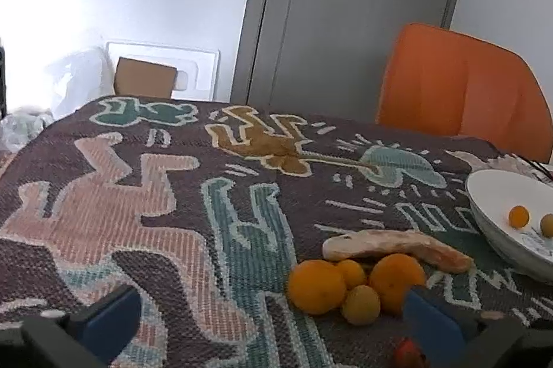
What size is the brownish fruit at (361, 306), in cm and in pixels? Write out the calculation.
True size ≈ 2.7 cm
Opposite edges: (353, 325), (370, 288)
Size in the image = √((370 − 353)² + (325 − 288)²) = 41 px
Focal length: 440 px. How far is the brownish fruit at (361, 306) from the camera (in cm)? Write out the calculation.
Depth = focal length × true size ÷ size in the image = 440 × 2.7 ÷ 41 = 29.0 cm
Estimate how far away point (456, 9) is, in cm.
171.7
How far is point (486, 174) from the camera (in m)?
0.466
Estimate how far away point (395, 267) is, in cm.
28.8
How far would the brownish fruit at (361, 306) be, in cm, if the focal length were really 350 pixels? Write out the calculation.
Depth = focal length × true size ÷ size in the image = 350 × 2.7 ÷ 41 = 23.0 cm
